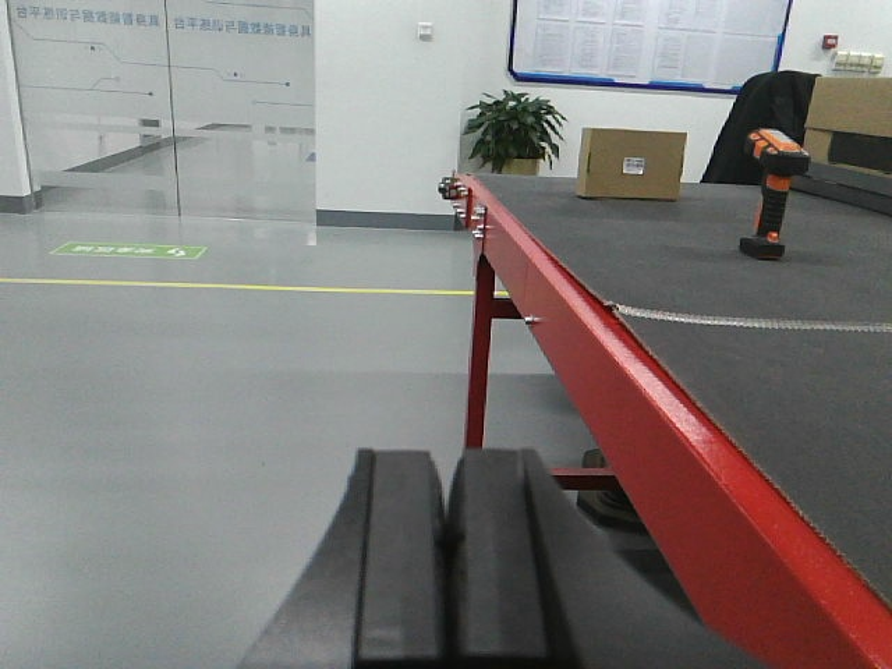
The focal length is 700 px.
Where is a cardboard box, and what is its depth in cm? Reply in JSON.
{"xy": [623, 163], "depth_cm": 161.5}
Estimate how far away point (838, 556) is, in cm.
36.0
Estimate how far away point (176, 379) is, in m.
2.227
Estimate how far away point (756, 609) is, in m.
0.377
